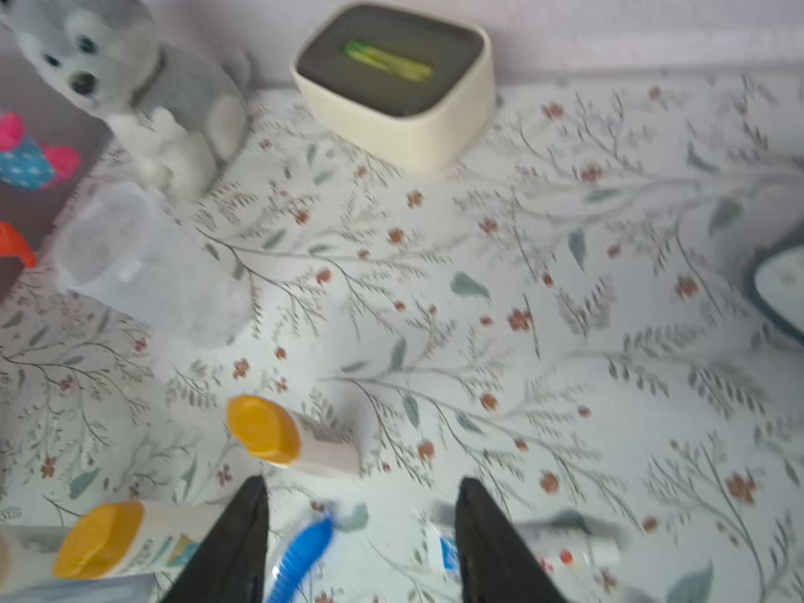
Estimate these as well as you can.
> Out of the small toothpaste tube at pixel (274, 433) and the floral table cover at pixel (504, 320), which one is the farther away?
the floral table cover
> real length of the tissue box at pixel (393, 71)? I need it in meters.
about 0.205m
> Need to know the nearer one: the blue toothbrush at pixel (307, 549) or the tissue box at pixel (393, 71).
the blue toothbrush
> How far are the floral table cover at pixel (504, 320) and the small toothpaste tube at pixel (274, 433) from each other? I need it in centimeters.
about 19.0cm
